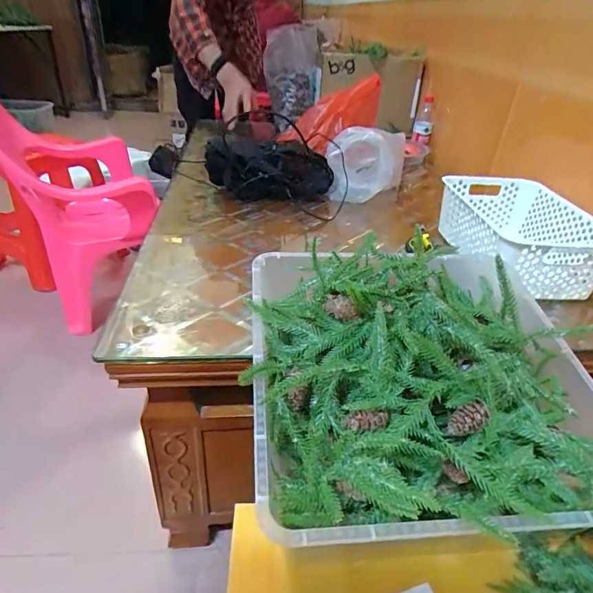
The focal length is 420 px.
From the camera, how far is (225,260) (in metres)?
0.775

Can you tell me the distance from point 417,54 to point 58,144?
1.385 m

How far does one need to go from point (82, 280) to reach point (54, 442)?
515mm

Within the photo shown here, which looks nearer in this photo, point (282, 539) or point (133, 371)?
point (282, 539)

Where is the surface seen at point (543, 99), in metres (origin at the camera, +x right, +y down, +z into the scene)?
(0.591, -0.471, 1.012)

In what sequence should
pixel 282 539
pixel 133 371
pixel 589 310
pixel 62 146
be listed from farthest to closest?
1. pixel 62 146
2. pixel 589 310
3. pixel 133 371
4. pixel 282 539

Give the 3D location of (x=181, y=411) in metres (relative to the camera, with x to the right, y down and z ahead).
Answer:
(-0.173, 0.173, 0.637)

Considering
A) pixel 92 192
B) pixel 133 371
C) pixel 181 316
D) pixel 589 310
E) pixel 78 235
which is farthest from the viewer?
pixel 78 235

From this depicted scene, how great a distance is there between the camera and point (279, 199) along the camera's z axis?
1047 mm

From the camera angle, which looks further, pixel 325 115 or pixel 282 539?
pixel 325 115

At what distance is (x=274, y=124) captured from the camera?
1.569m

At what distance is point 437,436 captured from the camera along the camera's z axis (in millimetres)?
304

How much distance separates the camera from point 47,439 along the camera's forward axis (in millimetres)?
1281

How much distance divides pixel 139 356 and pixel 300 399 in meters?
0.263

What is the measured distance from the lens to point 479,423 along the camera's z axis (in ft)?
1.049

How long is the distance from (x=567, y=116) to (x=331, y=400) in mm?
1056

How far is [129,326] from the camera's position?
0.595 metres

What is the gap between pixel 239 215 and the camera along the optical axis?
95.0cm

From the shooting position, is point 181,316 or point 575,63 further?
point 575,63

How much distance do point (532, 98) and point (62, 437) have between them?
5.136 ft

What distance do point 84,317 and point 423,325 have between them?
1.357 metres

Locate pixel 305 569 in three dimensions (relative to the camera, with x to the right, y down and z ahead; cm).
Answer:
(0.8, 24.2, 37.6)

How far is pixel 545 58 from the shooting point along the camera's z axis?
0.983m
